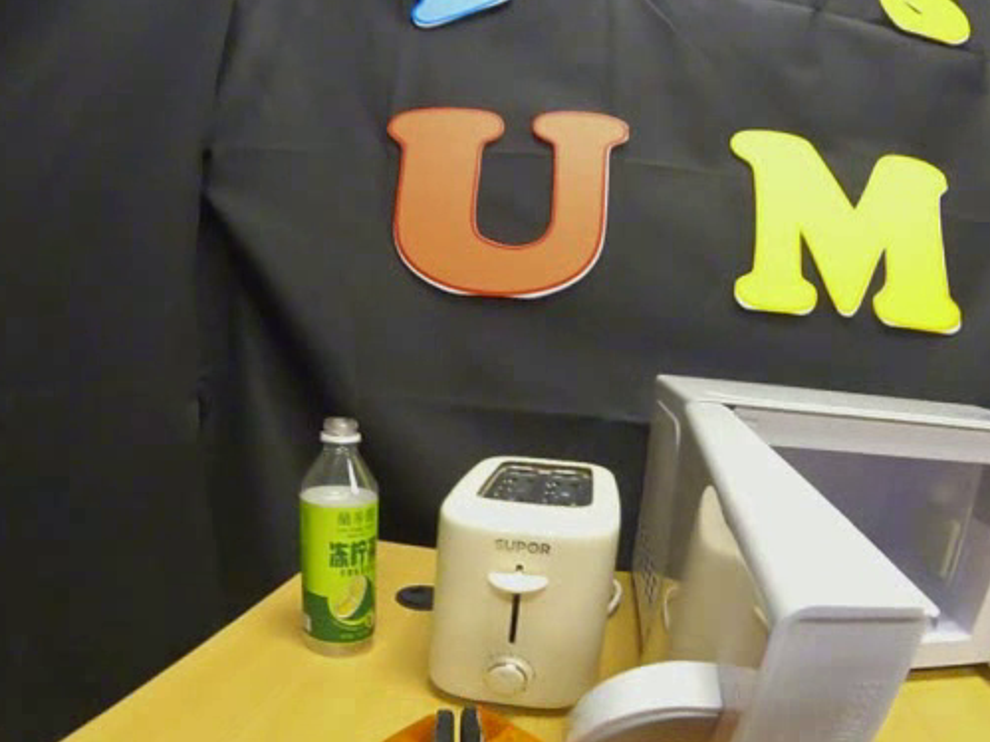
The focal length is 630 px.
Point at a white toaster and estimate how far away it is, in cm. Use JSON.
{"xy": [530, 514], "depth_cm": 40.3}
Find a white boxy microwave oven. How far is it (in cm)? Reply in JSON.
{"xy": [935, 550], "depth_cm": 47.4}
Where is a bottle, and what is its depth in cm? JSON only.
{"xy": [336, 494], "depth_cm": 44.9}
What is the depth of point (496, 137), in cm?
75.7
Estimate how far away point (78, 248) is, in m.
0.624
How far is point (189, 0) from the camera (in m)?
0.650
